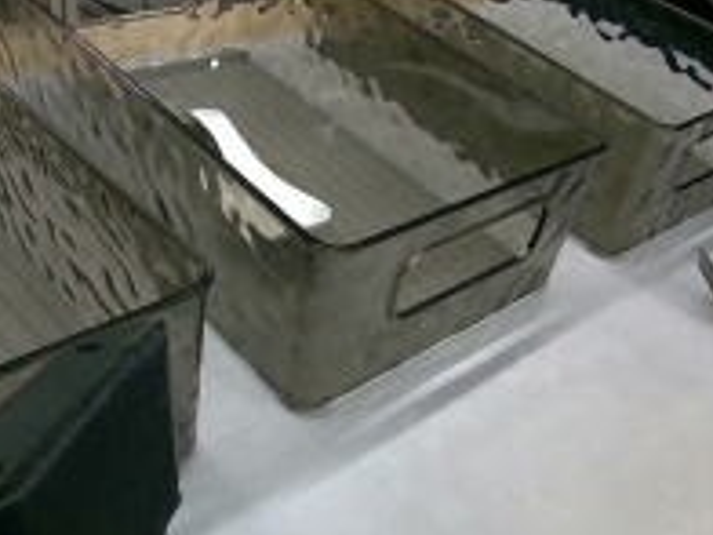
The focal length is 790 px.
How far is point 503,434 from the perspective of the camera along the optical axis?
0.291 meters

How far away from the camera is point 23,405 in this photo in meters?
0.077

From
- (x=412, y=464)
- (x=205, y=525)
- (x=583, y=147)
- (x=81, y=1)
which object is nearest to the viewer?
(x=205, y=525)

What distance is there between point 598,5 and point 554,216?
0.260m

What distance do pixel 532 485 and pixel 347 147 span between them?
0.223 metres

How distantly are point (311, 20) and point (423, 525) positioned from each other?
0.294 m

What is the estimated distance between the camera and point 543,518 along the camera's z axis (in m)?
0.264

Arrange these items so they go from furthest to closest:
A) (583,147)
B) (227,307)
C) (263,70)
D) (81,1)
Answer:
1. (263,70)
2. (81,1)
3. (583,147)
4. (227,307)

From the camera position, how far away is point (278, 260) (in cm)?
25.5

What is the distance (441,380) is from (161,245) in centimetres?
12.8

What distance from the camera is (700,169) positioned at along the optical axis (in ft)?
1.297

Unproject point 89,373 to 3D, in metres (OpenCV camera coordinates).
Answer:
(-0.028, 0.011, 0.084)

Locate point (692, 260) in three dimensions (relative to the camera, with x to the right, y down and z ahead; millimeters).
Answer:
(177, -4, 404)

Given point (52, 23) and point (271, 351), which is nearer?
point (271, 351)

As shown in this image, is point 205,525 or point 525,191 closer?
point 205,525

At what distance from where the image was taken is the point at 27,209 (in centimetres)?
30.4

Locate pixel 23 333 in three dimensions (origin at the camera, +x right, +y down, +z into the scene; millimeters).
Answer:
(-120, 24, 293)

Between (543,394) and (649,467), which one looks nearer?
(649,467)

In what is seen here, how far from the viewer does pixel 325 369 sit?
0.897ft

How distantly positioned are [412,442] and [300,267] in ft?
0.266

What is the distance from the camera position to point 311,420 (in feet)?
0.930

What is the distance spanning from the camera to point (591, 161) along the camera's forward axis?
0.313 meters

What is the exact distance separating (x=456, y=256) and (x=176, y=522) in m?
0.182
